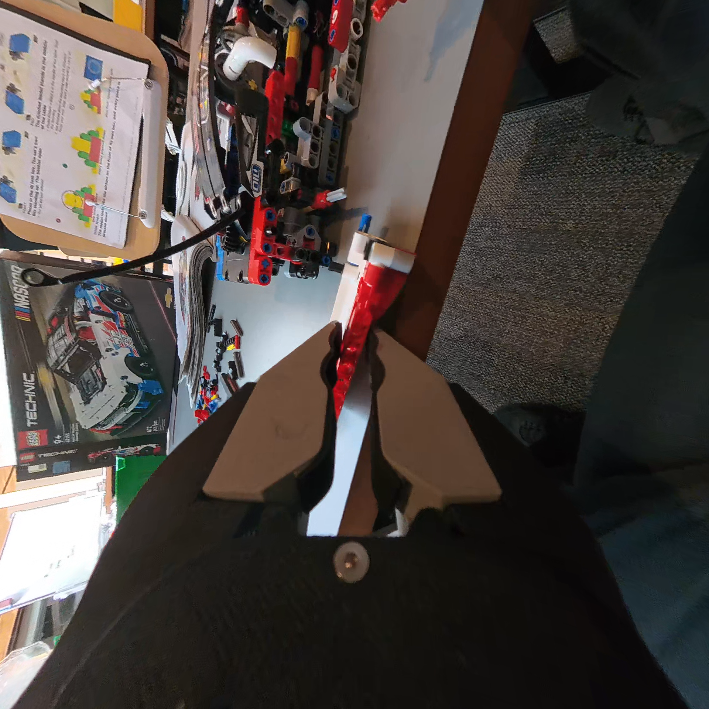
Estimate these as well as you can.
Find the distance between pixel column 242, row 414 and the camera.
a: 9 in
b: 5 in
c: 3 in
c: 3 in
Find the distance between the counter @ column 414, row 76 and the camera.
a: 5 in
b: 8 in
a: 5 in
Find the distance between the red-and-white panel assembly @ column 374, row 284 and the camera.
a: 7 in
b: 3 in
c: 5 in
c: 5 in
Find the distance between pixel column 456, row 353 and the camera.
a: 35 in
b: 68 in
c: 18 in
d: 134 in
a: 35 in
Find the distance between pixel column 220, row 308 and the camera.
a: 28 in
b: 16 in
b: 16 in
